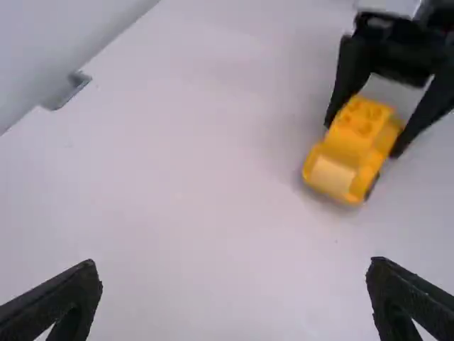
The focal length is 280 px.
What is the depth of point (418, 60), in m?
0.209
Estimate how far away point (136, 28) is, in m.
0.415
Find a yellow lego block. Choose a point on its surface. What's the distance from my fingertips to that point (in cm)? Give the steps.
Where the fingertips would meet: pixel (234, 273), depth: about 9.5 cm
Yellow lego block: pixel (342, 165), depth: about 21.4 cm
Ahead = object depth - fingertip depth = 21.4 - 9.5 = 11.9 cm
Right of the fingertips: about 8.5 cm
Down from the fingertips: about -4.1 cm
Distance = sqrt(ahead^2 + right^2 + down^2) = sqrt(11.9^2 + 8.5^2 + (-4.1)^2) = 15.2 cm
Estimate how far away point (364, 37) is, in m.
0.233
